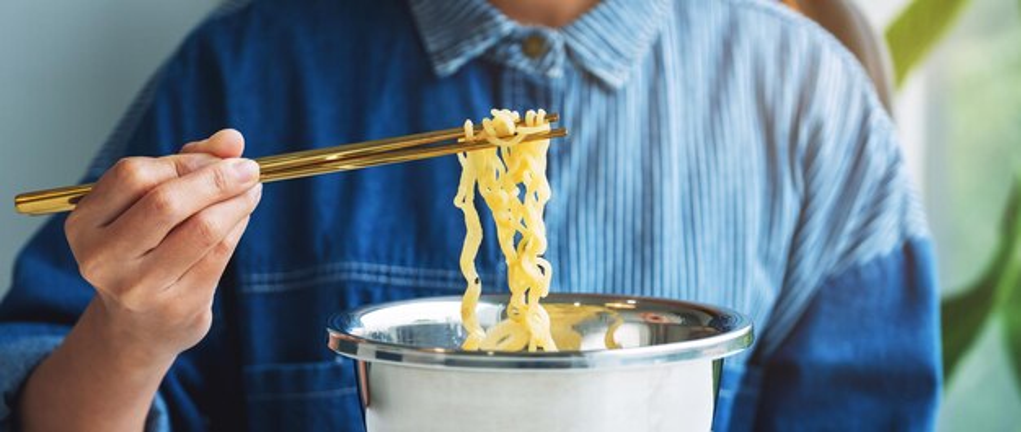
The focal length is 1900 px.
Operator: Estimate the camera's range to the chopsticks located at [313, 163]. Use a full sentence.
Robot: The camera is separated from the chopsticks located at [313, 163] by 76 centimetres.
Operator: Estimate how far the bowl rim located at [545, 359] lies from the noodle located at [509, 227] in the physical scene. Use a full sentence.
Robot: The bowl rim located at [545, 359] lies at a distance from the noodle located at [509, 227] of about 16 centimetres.
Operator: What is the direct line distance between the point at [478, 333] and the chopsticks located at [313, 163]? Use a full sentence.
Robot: The vector from the point at [478, 333] to the chopsticks located at [313, 163] has a length of 10 centimetres.
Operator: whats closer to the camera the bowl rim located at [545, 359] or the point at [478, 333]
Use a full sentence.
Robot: In this photo, of the bowl rim located at [545, 359] and the point at [478, 333], the one closer to the camera is the bowl rim located at [545, 359].
